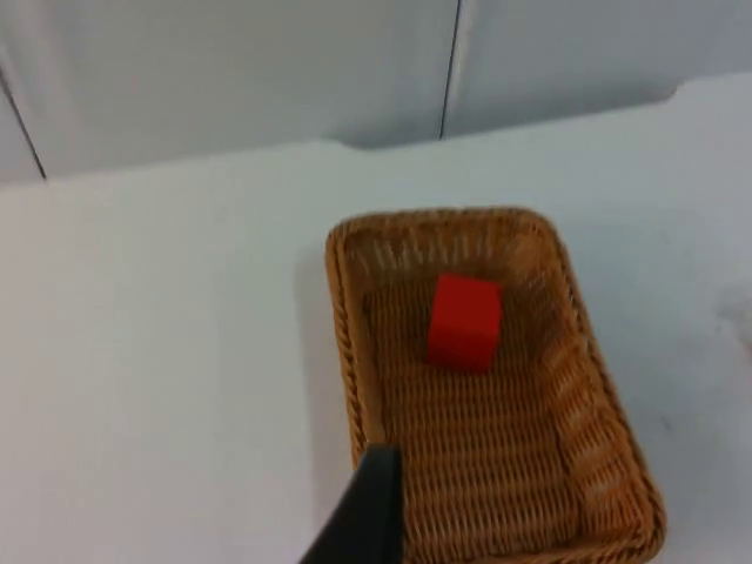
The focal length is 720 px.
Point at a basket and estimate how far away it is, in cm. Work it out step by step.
Pixel: (523, 463)
Edges: (348, 410), (607, 375)
Apparent span = √((607 − 348)² + (410 − 375)²) = 261 px
Actual span ≈ 18.3 cm
Depth = focal length × actual span ÷ apparent span = 720 × 18.3 ÷ 261 = 50.5 cm
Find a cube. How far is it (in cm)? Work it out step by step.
Pixel: (465, 316)
Edges: (458, 369), (472, 278)
Apparent span = √((472 − 458)² + (369 − 278)²) = 92 px
Actual span ≈ 6.9 cm
Depth = focal length × actual span ÷ apparent span = 720 × 6.9 ÷ 92 = 54.0 cm
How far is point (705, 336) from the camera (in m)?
0.60
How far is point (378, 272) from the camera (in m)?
0.59
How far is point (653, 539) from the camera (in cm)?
43.9
